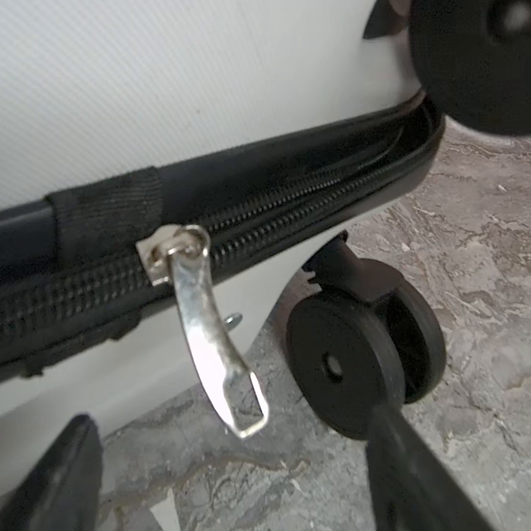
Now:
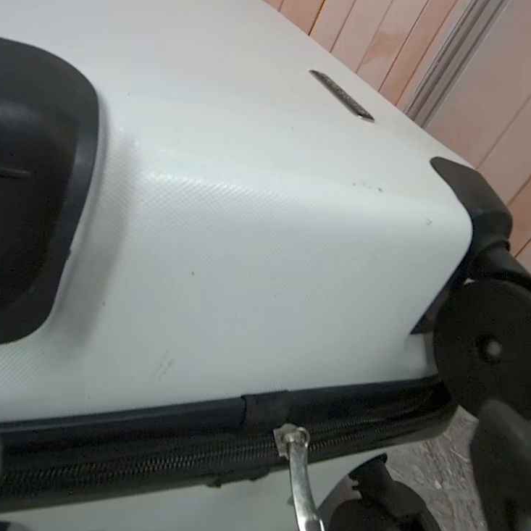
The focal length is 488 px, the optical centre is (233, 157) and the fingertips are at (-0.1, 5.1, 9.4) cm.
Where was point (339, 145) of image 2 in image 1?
out of view
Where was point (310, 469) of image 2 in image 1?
[220, 291]
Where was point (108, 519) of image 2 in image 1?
out of view
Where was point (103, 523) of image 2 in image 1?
out of view
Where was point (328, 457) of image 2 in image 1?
[252, 262]
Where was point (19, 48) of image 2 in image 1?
out of view
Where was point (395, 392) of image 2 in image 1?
[352, 137]
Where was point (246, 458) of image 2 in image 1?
[83, 308]
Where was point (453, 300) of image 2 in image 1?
out of view
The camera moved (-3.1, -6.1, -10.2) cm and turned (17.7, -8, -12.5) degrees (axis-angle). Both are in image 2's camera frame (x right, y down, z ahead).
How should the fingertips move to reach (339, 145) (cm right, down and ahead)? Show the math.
Same point in image 1: out of view, so can't triangulate
Estimated depth: about 20.0 cm
Right of the camera = (x - centre x) * depth / focal length = (339 - 233) * 20.0 / 488 = 4.3 cm
Down from the camera = (y - centre y) * depth / focal length = (145 - 157) * 20.0 / 488 = -0.5 cm
Offset = (right, down, depth) - fingertips = (4.3, -0.5, 20.0) - (-0.1, 5.1, 9.4) = (4.4, -5.6, 10.6) cm
Between the fingers? no
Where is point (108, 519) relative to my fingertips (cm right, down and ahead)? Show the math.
Same point in image 1: out of view, so can't triangulate
Estimated depth: about 19.2 cm
Right of the camera: about -4.9 cm
Down from the camera: about 13.3 cm
Offset = (right, down, depth) - fingertips = (-4.9, 13.3, 19.2) - (-0.1, 5.1, 9.4) = (-4.8, 8.2, 9.8) cm
Between the fingers? no
